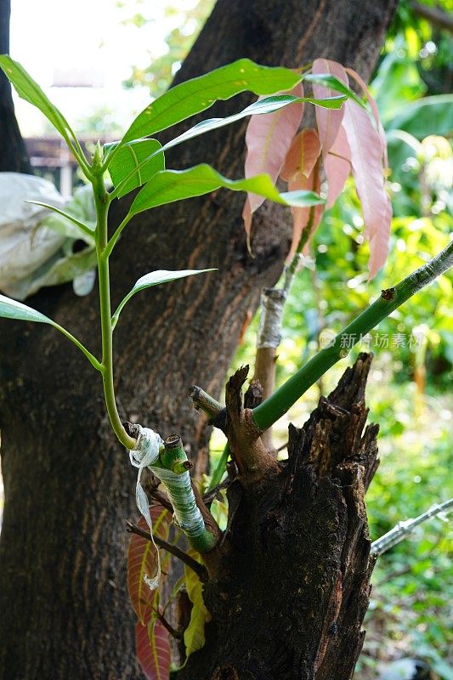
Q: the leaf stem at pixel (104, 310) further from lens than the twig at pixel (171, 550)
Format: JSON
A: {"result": false}
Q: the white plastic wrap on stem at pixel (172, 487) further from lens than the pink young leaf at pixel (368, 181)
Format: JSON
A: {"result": false}
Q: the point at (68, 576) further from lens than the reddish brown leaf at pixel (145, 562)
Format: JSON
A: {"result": true}
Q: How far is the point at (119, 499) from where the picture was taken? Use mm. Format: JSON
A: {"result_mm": 1016}
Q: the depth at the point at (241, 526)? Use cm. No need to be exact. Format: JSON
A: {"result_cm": 76}
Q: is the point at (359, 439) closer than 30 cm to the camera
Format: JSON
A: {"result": false}
